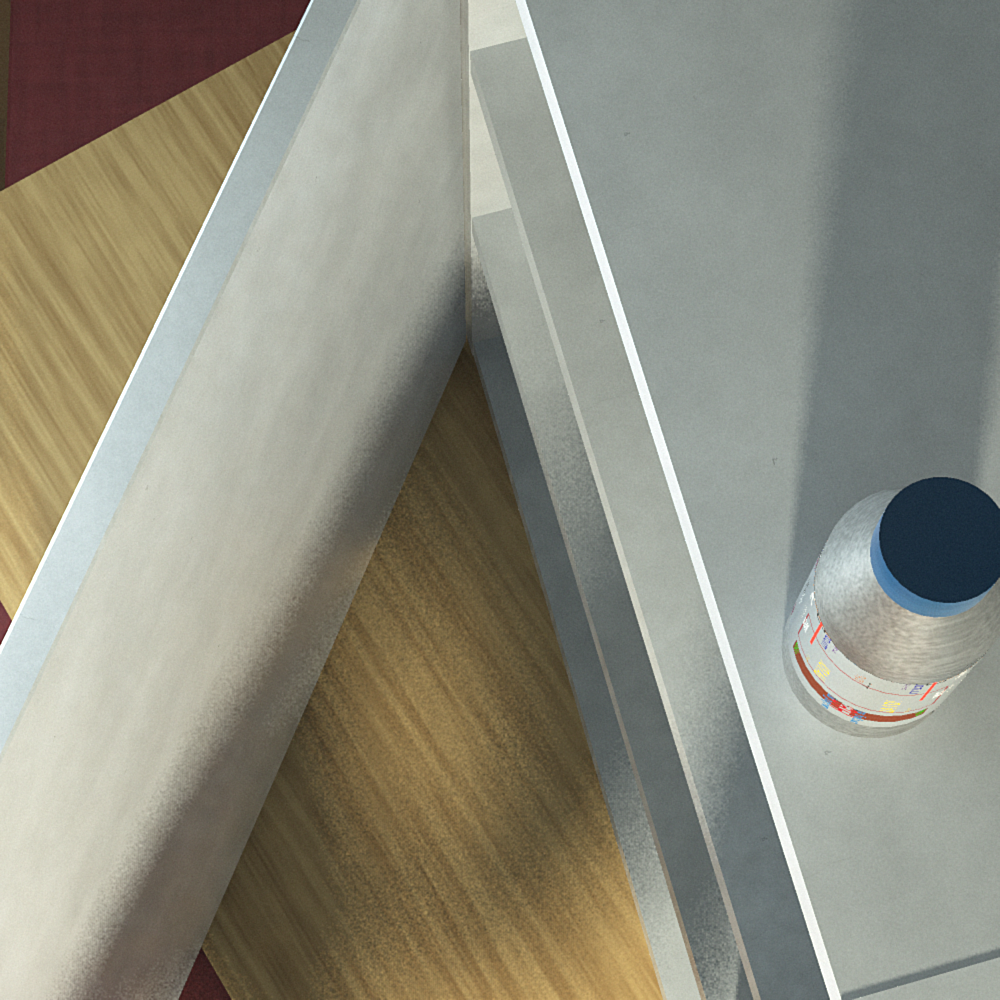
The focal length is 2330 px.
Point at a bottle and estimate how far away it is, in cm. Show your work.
Location: (896, 607)
Edges: (815, 563), (988, 649)
Apparent span = √((988 - 815)² + (649 - 563)²) = 193 px
Physical span ≈ 4.6 cm
Distance from the camera = focal length × physical span / apparent span = 2330 × 4.6 / 193 = 55.5 cm
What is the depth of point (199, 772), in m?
0.904
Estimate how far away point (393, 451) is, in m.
1.067
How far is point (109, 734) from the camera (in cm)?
73.6
